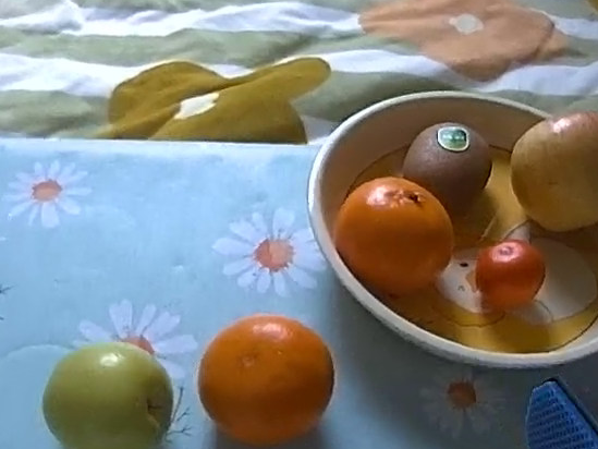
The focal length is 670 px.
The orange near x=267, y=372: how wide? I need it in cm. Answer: 5.6 centimeters
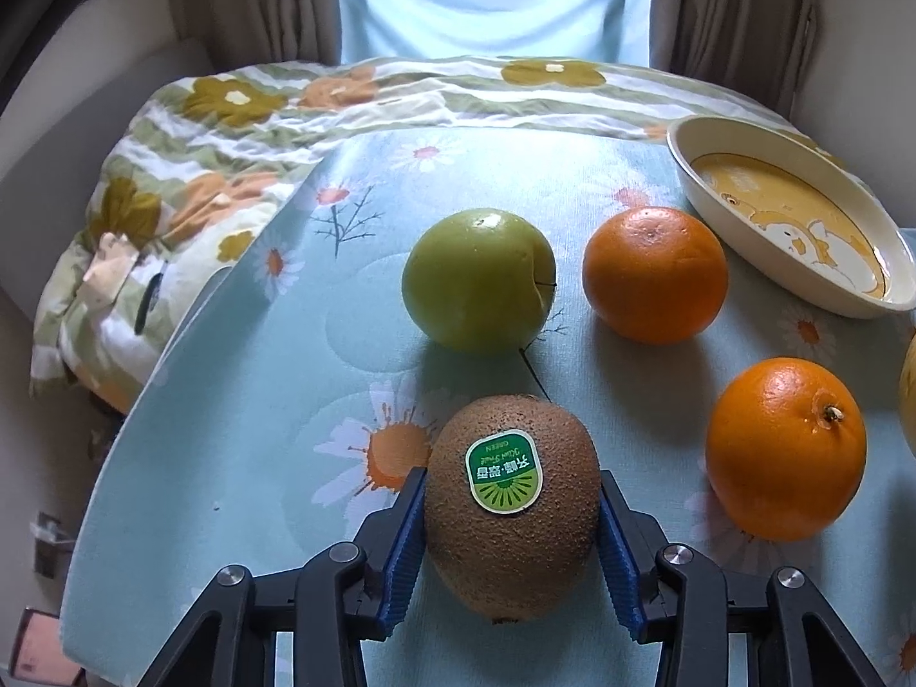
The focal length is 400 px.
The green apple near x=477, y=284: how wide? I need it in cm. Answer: 5.1 centimeters
